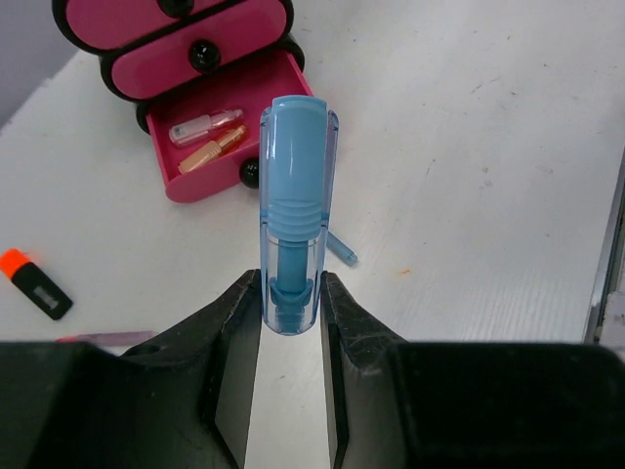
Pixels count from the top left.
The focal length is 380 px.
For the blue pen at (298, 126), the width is 25 millimetres.
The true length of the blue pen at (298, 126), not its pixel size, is 86 millimetres.
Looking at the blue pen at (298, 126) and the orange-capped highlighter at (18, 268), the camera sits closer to the blue pen.
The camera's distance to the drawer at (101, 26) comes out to 321 millimetres.
